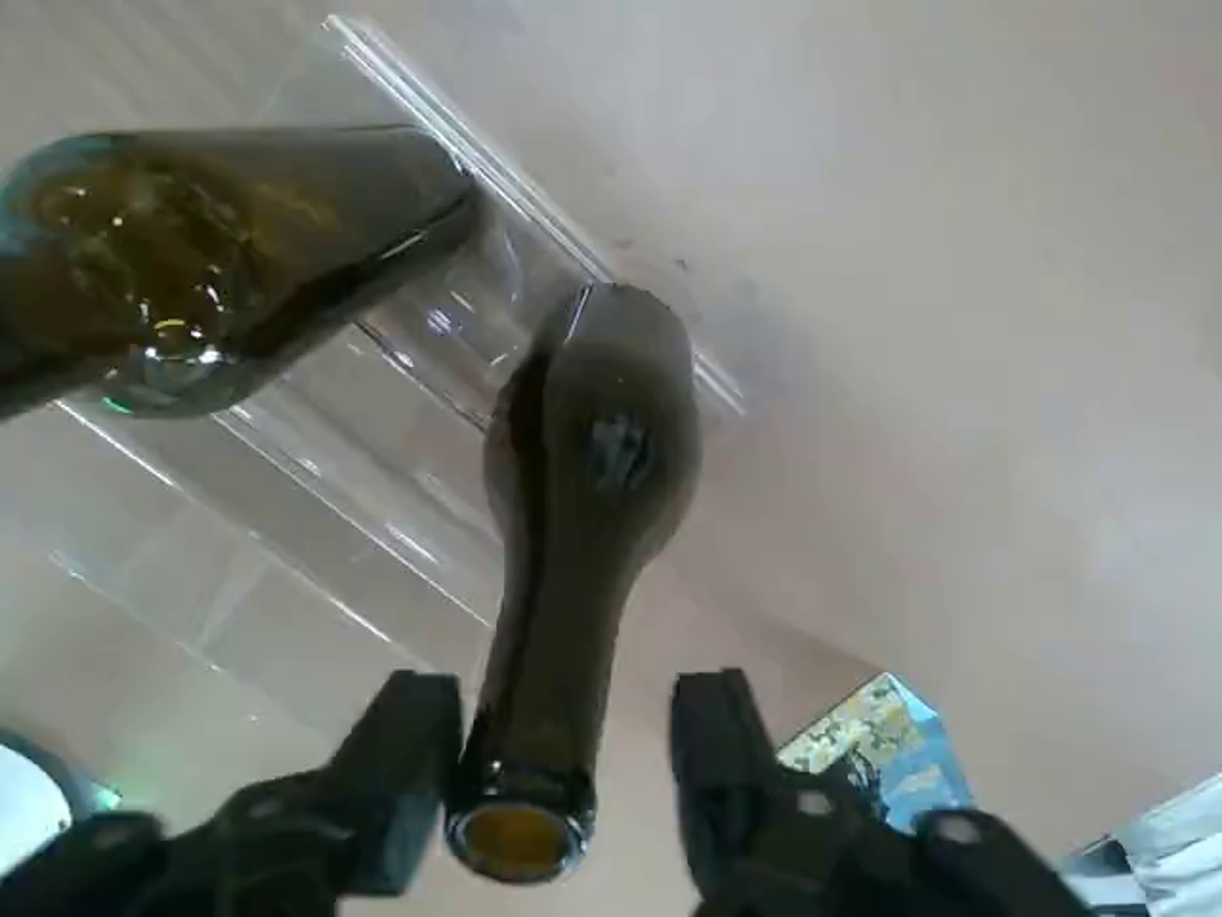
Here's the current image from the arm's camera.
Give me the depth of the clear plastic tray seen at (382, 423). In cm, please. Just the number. 45.2
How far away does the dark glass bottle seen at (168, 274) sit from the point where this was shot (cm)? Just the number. 16.5
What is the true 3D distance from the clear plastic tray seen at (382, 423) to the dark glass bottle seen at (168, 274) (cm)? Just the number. 29.1
